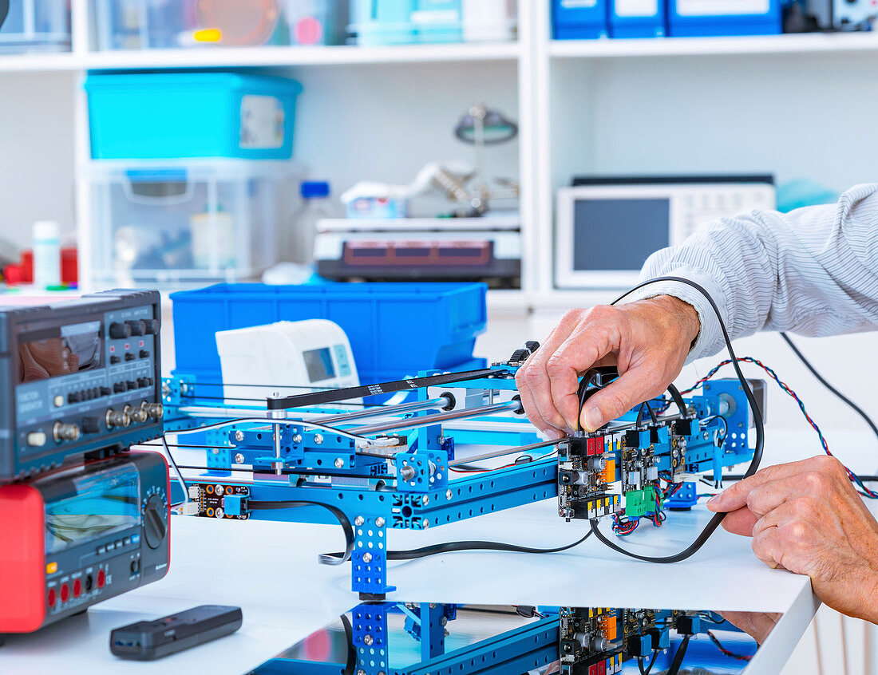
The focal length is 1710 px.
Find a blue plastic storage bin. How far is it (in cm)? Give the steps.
Position in the image: (356, 307)
Endpoints: (174, 321), (484, 323)
Size in pixels = sqrt((484 - 174)**2 + (323 - 321)**2) = 310 px
Actual size ~ 41.4 cm
Depth = focal length * actual size / size in pixels = 1710 * 41.4 / 310 = 228.4 cm
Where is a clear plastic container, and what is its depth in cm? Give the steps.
Position in the image: (187, 219)
Endpoints: (90, 231), (292, 207)
Size in pixels = sqrt((292 - 90)**2 + (231 - 207)**2) = 203 px
Actual size ~ 41.4 cm
Depth = focal length * actual size / size in pixels = 1710 * 41.4 / 203 = 348.7 cm
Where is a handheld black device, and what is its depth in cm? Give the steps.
Position in the image: (175, 633)
Endpoints: (110, 649), (242, 615)
Size in pixels = sqrt((242 - 110)**2 + (649 - 615)**2) = 136 px
Actual size ~ 11.4 cm
Depth = focal length * actual size / size in pixels = 1710 * 11.4 / 136 = 143.3 cm
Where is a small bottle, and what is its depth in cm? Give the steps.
Position in the image: (309, 219)
Endpoints: (298, 262), (321, 181)
Size in pixels = sqrt((321 - 298)**2 + (262 - 181)**2) = 84 px
Actual size ~ 18.4 cm
Depth = focal length * actual size / size in pixels = 1710 * 18.4 / 84 = 374.6 cm
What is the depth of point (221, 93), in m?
3.332
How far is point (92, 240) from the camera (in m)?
3.495
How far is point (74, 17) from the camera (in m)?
3.455
